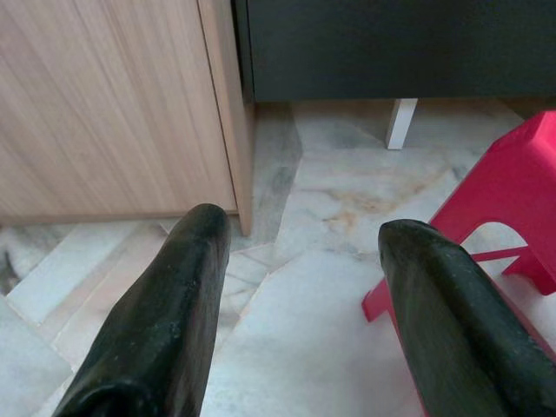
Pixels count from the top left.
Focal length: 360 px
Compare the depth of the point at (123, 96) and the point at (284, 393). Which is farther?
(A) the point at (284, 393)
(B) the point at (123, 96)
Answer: (A) the point at (284, 393)
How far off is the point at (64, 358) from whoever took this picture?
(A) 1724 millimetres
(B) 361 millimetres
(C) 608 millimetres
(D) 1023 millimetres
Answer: (C) 608 millimetres
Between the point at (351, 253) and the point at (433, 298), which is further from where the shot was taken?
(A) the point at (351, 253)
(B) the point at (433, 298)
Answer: (A) the point at (351, 253)
